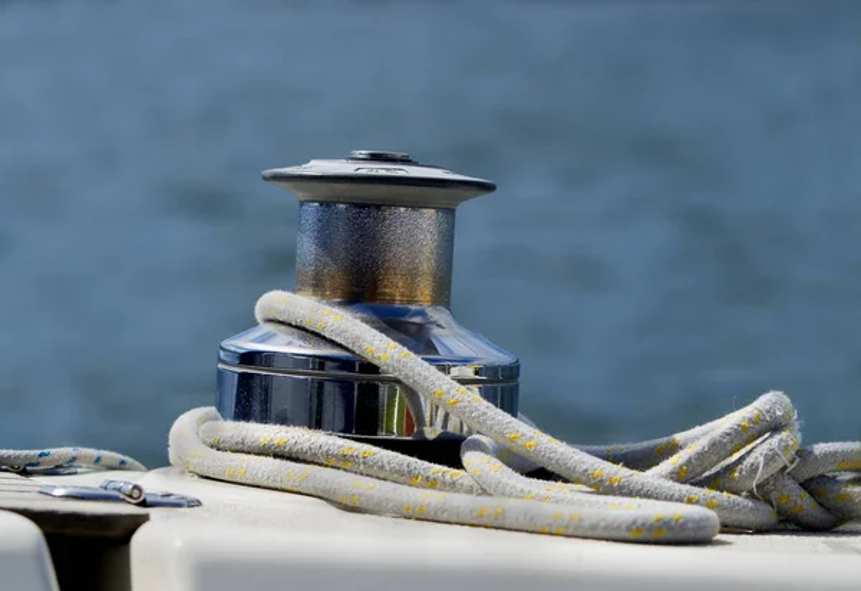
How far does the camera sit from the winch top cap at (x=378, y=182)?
Around 97.9 cm
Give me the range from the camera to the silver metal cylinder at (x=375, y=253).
Around 99.9 cm
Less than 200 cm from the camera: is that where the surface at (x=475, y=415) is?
Yes
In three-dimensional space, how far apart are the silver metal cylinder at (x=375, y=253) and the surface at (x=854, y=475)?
Around 24.1 cm
